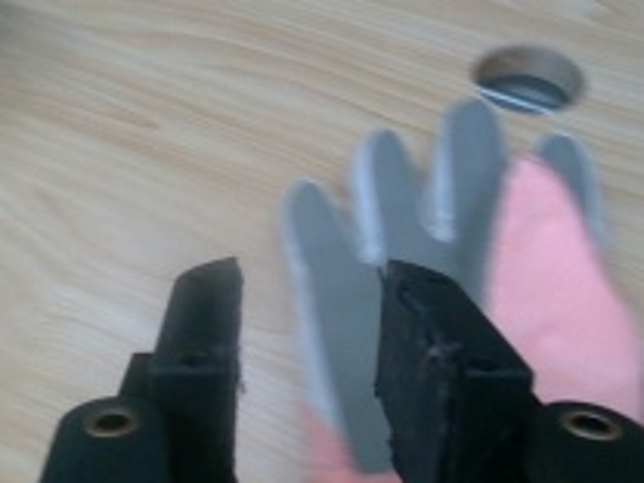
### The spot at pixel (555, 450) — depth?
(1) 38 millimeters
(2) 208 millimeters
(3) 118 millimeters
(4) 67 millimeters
(4)

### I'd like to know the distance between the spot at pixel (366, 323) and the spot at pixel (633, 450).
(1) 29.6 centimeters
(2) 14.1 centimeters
(2)

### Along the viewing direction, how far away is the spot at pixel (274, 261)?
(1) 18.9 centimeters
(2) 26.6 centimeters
(2)

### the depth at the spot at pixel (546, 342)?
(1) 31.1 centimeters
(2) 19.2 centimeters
(2)

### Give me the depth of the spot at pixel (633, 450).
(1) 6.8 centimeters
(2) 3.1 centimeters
(1)

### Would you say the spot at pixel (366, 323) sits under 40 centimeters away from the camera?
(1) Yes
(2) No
(1)

